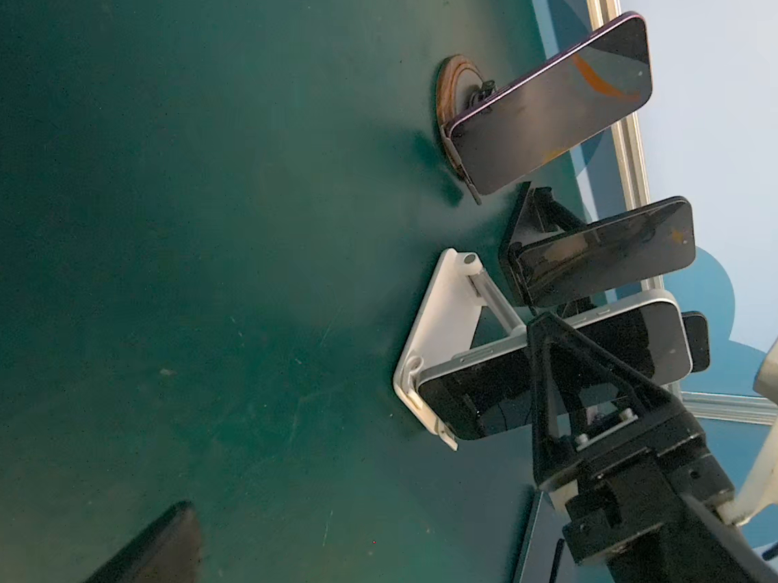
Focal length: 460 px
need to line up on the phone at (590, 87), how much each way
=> The gripper is lined up with the phone at (590, 87) once it moves 105 mm to the right and 33 mm up.
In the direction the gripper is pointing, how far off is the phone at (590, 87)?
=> Projected onto the approach axis, the distance from the fingertips to the phone at (590, 87) comes to 254 mm.
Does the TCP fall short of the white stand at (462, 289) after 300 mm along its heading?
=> no
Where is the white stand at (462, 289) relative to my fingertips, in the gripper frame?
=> The hand-frame displacement from the fingertips to the white stand at (462, 289) is 20 mm to the right, 88 mm down and 209 mm forward.
